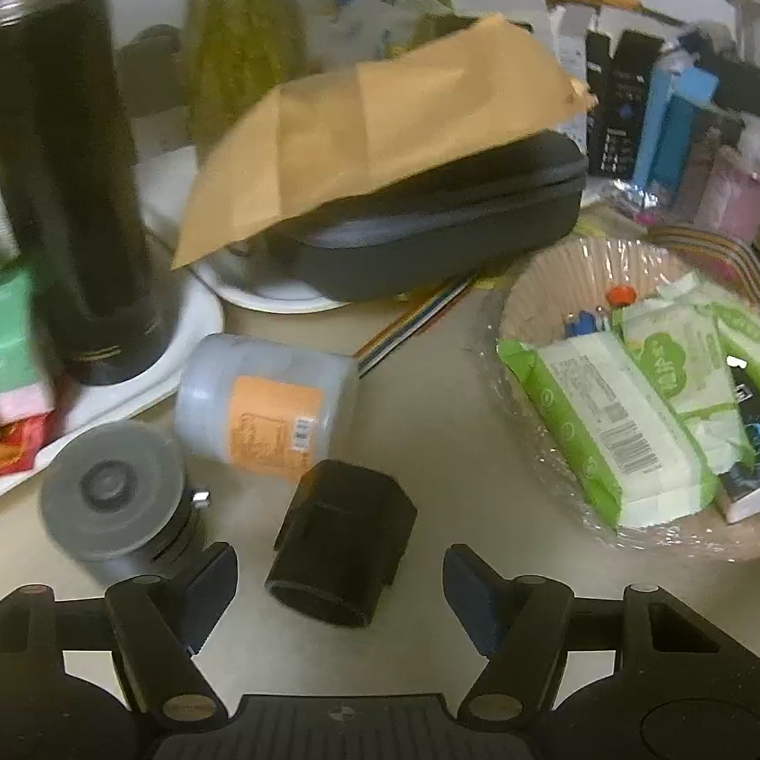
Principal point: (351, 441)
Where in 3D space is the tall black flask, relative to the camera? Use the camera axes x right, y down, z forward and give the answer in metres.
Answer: (-0.122, -0.067, 0.215)
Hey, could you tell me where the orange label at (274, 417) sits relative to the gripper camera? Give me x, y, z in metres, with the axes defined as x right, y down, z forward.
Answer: (-0.024, -0.007, 0.183)
